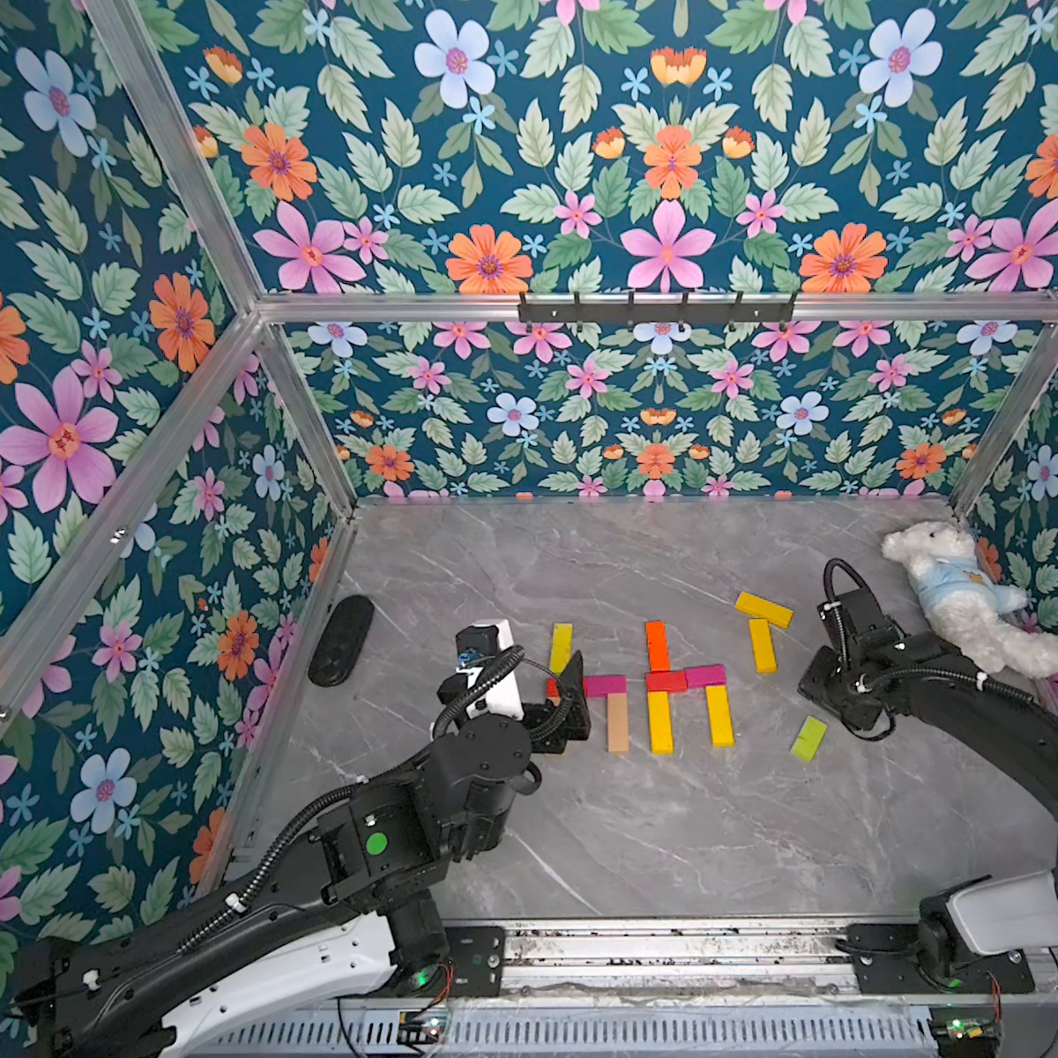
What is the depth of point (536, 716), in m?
0.58
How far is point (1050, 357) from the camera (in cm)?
99.5
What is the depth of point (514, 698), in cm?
57.8
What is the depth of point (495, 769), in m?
0.47
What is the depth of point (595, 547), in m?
1.16
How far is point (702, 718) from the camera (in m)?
0.95
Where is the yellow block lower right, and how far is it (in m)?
(660, 710), 0.942 m
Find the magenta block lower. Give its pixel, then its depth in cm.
(704, 676), 98.2 cm
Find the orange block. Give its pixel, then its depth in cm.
(658, 640), 102.1 cm
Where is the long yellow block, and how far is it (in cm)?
(562, 638), 102.6 cm
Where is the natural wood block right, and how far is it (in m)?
(619, 704), 0.954 m
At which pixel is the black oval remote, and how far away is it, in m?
(342, 642), 0.997 m
